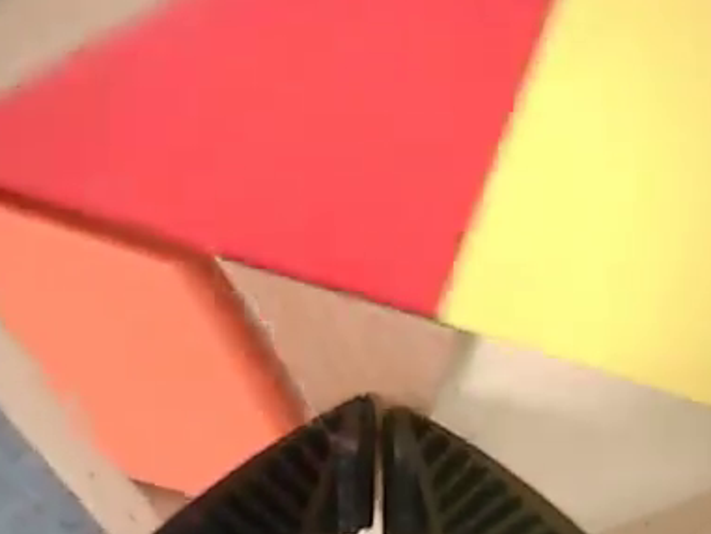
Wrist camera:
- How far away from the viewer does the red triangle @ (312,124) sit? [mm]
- approximately 108 mm
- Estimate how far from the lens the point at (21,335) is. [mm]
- approximately 120 mm
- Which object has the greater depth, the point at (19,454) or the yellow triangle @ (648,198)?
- the point at (19,454)
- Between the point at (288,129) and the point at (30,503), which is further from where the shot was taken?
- the point at (30,503)
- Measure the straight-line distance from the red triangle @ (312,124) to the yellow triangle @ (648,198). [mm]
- approximately 45 mm
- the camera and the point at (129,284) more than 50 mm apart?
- yes
